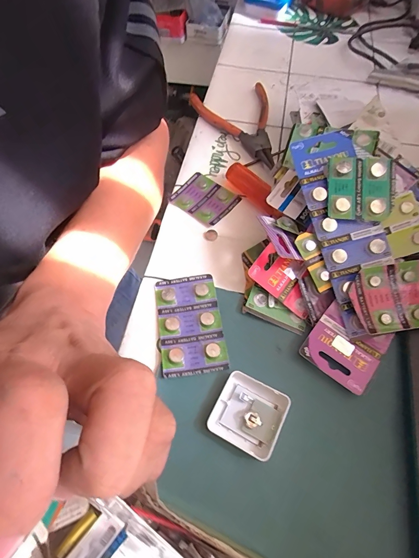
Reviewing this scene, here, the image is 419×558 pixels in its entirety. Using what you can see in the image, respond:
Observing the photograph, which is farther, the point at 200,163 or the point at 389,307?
the point at 200,163

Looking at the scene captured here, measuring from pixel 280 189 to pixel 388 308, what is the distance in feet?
0.431

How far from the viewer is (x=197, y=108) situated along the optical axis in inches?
15.42

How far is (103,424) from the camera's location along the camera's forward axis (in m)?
0.091

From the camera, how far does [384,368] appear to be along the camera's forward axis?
0.232m

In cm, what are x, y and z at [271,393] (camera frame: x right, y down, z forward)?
(4.5, 8.2, 22.9)

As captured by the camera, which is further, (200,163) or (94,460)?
(200,163)

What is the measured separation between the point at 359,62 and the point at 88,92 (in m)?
0.427

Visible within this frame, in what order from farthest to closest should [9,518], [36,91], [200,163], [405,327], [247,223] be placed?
[200,163] > [247,223] > [405,327] > [36,91] > [9,518]

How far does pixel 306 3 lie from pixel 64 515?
73.2 centimetres

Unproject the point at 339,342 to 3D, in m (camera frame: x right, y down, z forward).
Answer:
(0.099, 0.048, 0.243)

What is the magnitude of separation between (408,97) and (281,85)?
167 millimetres

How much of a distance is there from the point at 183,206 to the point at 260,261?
10.2cm

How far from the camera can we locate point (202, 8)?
0.705 metres

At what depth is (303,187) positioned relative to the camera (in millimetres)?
261

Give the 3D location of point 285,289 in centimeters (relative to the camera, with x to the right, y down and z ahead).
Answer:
(6.2, 0.8, 26.1)

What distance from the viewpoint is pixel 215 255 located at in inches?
11.69

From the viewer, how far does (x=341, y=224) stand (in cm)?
25.0

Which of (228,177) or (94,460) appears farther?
(228,177)

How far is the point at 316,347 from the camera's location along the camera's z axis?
24.1 centimetres

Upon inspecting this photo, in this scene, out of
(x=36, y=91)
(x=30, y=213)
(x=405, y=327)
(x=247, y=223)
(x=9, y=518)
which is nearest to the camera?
(x=9, y=518)

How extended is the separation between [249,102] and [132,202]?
0.799 feet

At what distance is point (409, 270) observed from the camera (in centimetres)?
23.8
